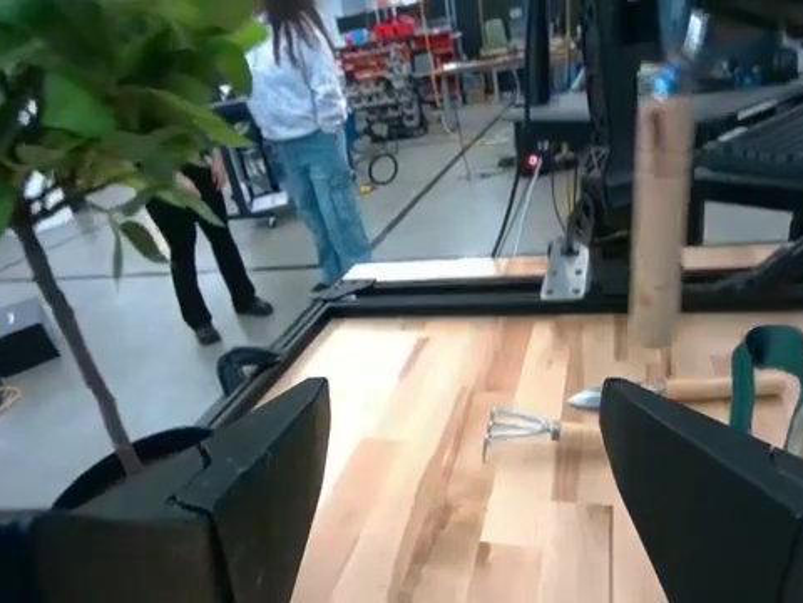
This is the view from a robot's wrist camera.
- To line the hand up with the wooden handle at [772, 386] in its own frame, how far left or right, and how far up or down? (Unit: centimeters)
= 28.6 to the right and 16.2 down
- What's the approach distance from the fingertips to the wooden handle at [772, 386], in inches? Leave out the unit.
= 12.1
